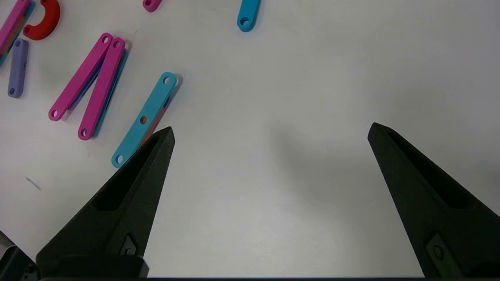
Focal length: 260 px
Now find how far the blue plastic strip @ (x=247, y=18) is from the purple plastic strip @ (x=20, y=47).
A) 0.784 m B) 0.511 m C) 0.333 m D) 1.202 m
C
